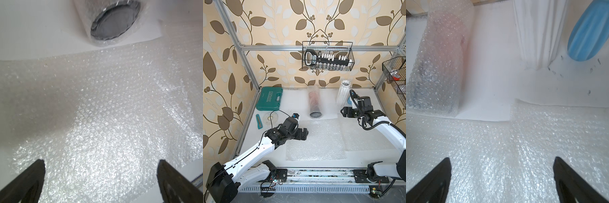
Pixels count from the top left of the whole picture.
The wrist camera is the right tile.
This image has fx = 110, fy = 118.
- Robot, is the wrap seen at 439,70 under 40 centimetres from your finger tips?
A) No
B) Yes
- B
